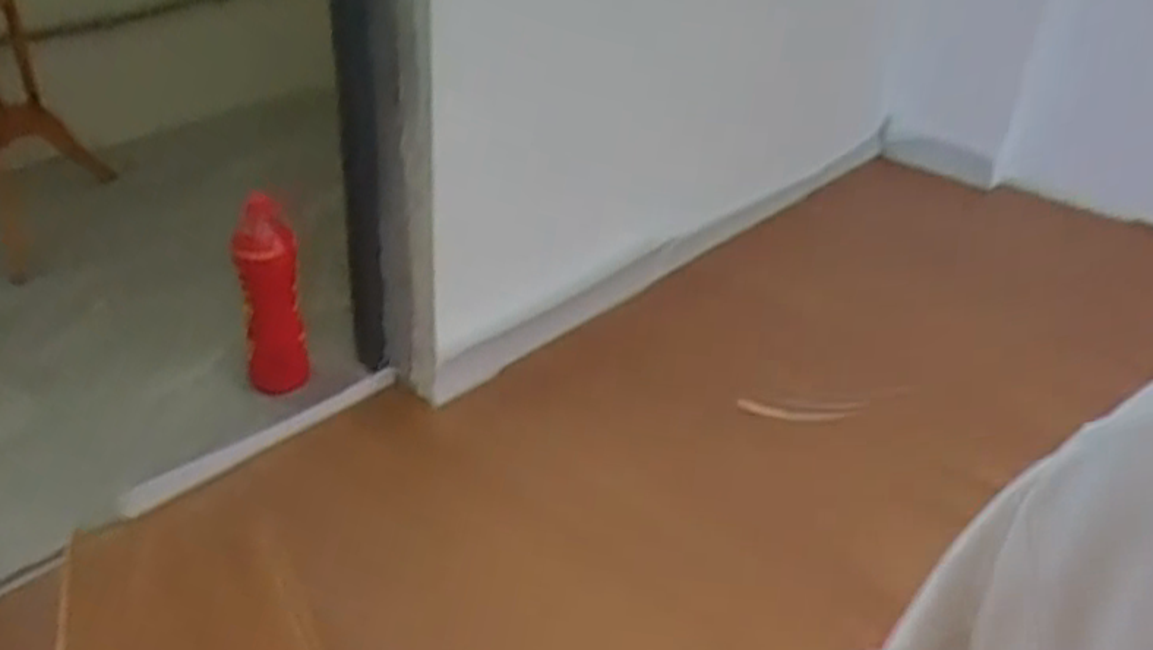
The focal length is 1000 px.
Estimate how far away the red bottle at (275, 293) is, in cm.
134.2
